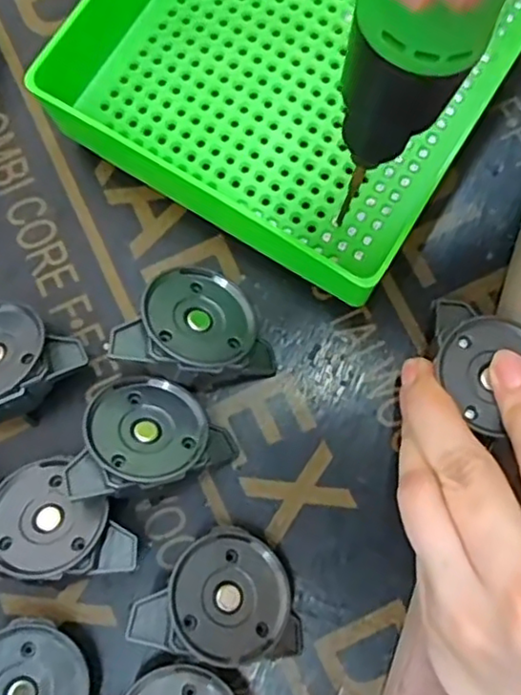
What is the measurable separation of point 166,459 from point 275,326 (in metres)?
0.070

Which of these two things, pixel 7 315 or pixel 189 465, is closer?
pixel 189 465

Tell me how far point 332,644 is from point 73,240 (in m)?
0.186

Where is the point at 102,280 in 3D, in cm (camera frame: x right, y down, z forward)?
(-6.3, -2.6, 26.4)

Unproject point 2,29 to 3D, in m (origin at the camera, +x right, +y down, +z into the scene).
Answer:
(-0.111, -0.136, 0.291)

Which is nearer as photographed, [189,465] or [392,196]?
[189,465]

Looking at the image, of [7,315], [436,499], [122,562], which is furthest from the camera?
[7,315]

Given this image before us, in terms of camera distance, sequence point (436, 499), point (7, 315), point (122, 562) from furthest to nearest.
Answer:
1. point (7, 315)
2. point (122, 562)
3. point (436, 499)

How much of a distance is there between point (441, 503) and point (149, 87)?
0.644 feet

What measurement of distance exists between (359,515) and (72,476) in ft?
0.342

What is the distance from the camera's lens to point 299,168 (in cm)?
25.8

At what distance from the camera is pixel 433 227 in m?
0.263

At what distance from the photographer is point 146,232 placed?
10.55 inches

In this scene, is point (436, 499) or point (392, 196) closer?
point (436, 499)

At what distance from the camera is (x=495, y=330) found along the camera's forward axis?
22.7cm

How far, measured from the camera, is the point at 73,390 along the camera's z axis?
0.258 meters

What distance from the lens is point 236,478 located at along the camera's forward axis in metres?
0.245

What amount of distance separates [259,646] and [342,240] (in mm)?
150

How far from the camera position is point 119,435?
0.229 meters

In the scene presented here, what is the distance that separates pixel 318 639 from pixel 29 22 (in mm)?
281

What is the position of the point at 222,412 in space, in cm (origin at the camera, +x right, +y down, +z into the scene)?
(-1.4, 2.6, 25.1)

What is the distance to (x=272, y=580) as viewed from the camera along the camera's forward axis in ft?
0.732

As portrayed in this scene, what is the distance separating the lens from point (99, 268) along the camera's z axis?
10.46 inches
